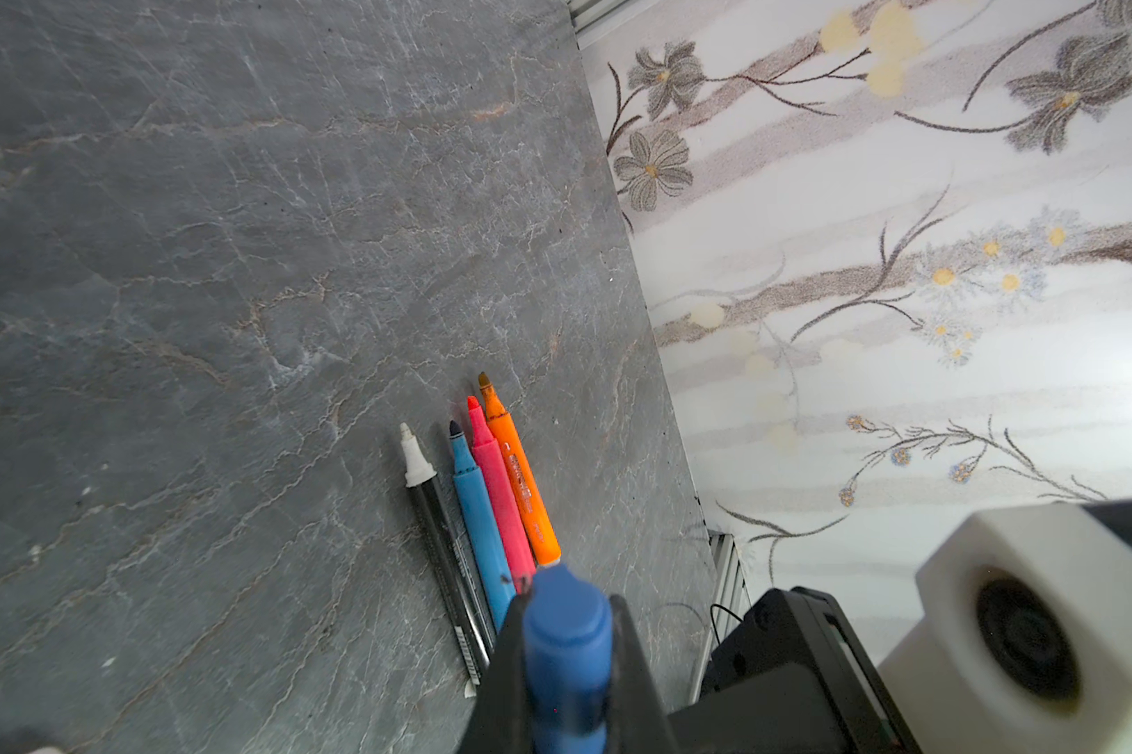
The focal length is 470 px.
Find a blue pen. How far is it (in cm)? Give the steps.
Location: (567, 619)
Edges: (525, 667), (610, 667)
Span in the image = 610 − 525 = 85 px
Physical span ≈ 1.3 cm
Distance from the camera = focal length × physical span / span in the image = 470 × 1.3 / 85 = 7.2 cm
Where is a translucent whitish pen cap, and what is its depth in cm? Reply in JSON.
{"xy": [418, 468], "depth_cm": 21.3}
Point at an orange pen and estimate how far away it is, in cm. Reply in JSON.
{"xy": [535, 518], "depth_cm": 27.5}
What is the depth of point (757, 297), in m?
0.614
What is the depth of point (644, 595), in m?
0.417
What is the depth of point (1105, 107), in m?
0.445
